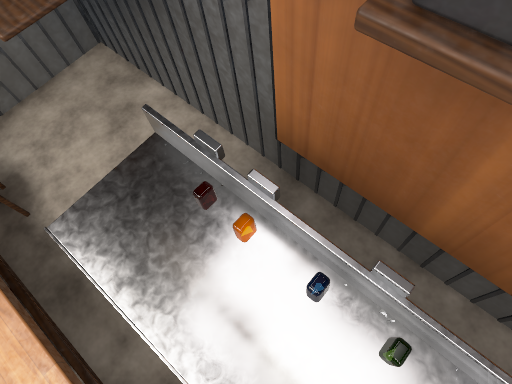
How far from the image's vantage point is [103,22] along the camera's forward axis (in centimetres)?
330.6

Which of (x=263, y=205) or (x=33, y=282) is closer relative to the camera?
(x=263, y=205)

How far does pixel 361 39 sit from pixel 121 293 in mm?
1491

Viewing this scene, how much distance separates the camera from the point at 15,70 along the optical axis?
10.873 ft

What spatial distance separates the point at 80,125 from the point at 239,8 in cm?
219.1

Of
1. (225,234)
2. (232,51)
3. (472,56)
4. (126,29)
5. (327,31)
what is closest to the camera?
(472,56)

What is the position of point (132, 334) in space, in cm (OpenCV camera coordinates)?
(-85.2, 98.3, 245.5)

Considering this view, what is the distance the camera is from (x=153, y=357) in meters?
2.379

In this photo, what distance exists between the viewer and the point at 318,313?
156.4 cm

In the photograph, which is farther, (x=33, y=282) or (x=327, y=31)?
(x=33, y=282)

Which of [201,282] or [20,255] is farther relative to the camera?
[20,255]

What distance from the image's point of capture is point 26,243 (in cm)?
282.8

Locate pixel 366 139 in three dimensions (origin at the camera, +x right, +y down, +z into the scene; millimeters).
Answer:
(517, -246, 1665)

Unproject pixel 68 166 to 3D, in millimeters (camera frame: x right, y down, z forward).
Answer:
(-1644, -224, 3122)

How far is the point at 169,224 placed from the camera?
71.33 inches

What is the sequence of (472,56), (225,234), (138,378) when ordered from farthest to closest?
(138,378)
(225,234)
(472,56)

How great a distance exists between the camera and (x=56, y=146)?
10.600ft

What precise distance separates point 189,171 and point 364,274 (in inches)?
41.36

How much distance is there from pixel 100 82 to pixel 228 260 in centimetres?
271.5

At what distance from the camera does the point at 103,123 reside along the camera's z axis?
10.838ft

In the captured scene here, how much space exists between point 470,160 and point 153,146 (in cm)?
156.2

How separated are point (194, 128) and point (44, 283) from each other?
170.8 centimetres

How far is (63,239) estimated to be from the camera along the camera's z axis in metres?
1.824
